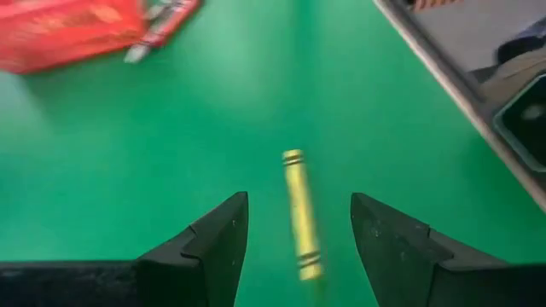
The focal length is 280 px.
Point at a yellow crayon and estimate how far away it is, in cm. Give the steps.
Location: (300, 212)
Edges: (291, 150), (312, 280)
Span in pixels = sqrt((312 - 291)**2 + (280 - 150)**2) = 132 px
Real span ~ 7.7 cm
Distance = focal length * real span / span in pixels = 280 * 7.7 / 132 = 16.3 cm
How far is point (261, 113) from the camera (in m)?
0.205
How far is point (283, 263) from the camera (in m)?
0.151
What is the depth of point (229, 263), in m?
0.077
